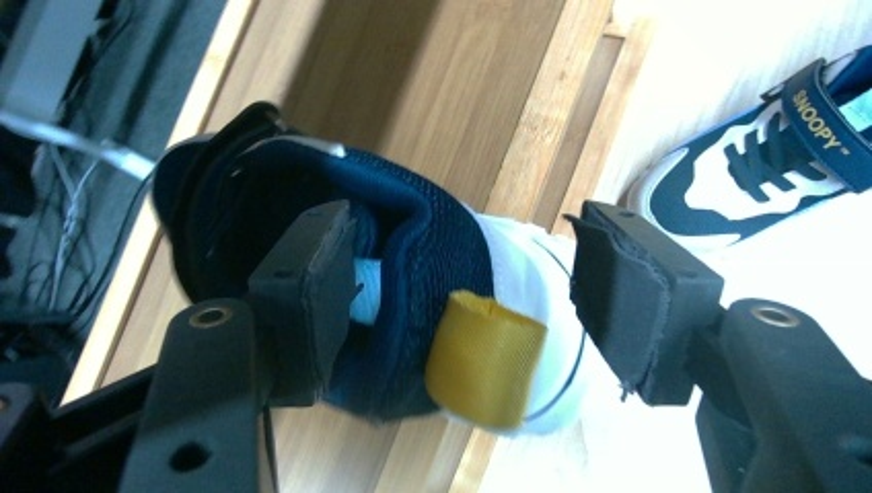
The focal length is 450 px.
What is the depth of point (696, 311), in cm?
7.8
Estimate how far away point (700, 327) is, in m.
0.08
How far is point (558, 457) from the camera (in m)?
0.35
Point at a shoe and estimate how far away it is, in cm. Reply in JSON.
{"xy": [786, 157], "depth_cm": 26.8}
